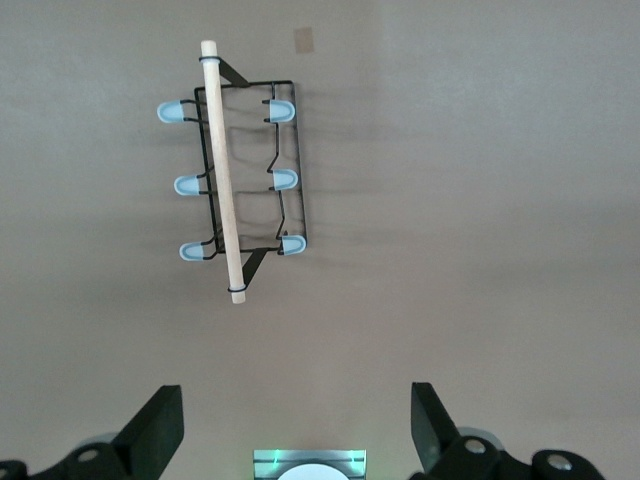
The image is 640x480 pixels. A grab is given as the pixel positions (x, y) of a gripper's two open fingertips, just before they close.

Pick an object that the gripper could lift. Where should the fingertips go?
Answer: [[190, 225], [204, 267]]

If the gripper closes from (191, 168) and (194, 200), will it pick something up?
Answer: Yes

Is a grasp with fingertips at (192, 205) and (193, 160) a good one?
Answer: Yes

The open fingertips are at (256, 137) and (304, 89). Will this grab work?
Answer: Yes

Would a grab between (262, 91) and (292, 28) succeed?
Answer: No

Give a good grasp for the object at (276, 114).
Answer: [[281, 133], [282, 93]]

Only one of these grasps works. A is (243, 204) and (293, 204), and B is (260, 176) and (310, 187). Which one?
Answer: B

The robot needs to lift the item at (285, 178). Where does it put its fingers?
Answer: [[284, 159], [288, 195]]

